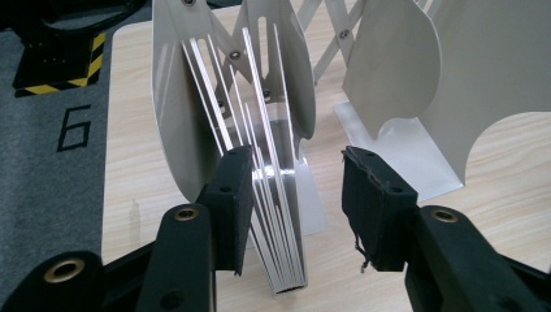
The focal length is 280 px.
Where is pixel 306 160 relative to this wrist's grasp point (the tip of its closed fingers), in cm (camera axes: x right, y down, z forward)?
(2.2, -0.3, 18.3)

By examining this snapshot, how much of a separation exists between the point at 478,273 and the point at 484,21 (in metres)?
0.240

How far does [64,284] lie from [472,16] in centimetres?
29.5

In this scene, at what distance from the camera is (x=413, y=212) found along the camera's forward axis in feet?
0.250

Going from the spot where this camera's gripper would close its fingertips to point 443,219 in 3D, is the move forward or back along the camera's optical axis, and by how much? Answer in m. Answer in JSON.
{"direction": "back", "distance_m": 0.043}

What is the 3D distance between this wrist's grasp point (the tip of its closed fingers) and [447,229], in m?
0.058

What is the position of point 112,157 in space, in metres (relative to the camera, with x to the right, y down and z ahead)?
(-0.177, 0.002, 0.304)

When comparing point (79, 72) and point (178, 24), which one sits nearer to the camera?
point (178, 24)

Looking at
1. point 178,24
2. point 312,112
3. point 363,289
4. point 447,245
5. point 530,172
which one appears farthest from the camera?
point 530,172

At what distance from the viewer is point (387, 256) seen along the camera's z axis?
3.16 inches

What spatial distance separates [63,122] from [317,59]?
1140 millimetres

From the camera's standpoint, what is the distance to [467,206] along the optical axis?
0.269 meters

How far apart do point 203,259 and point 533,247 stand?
317mm

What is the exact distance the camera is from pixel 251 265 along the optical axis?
0.248 m

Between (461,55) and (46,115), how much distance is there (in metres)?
1.383

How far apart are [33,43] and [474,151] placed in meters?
1.600

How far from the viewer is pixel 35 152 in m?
1.025

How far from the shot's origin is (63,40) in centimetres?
126.0

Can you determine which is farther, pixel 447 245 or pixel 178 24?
pixel 178 24

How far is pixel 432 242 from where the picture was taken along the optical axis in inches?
2.49

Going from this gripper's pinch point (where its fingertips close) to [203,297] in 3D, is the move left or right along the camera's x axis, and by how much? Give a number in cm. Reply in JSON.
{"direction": "left", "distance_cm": 2.2}

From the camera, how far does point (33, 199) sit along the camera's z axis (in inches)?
36.82

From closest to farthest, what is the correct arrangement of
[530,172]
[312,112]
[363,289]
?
[312,112] → [363,289] → [530,172]

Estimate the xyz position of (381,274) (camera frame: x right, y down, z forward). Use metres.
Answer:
(0.091, 0.102, 0.242)

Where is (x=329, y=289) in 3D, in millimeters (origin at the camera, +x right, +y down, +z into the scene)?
(45, 112, 238)

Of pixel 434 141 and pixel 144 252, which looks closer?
pixel 144 252

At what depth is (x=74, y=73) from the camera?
46.47 inches
